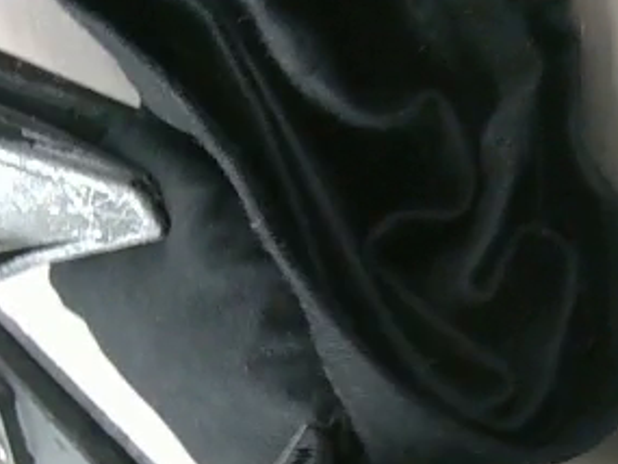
Q1. Is the spot at pixel x=222, y=382 further away from the camera than the spot at pixel x=337, y=18?
A1. yes

Q2. Is the spot at pixel x=55, y=207 further away from the camera than the spot at pixel x=233, y=81?
A2. yes

Q3. Is the spot at pixel x=183, y=265 further away from the camera than the spot at pixel x=504, y=295?
A3. yes

Q4. For this image, determine the depth of the spot at pixel x=556, y=150. Report lengths in inches. A rough figure will do.
A4. 4 inches

Q5. How far would I have to move to get from the spot at pixel x=222, y=382 to the spot at pixel x=337, y=18 in a straight line in inches? A rough figure will do.
A5. 3 inches

